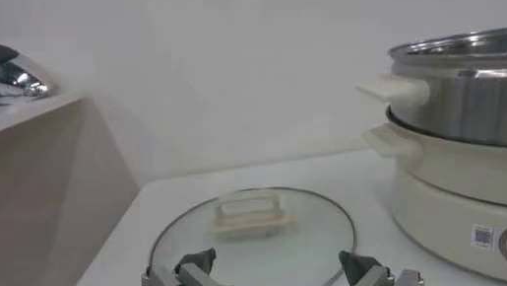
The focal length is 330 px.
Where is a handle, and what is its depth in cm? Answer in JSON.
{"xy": [398, 90], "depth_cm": 30.6}
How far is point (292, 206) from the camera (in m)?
0.504
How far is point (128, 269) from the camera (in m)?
0.426
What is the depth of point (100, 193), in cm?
70.7
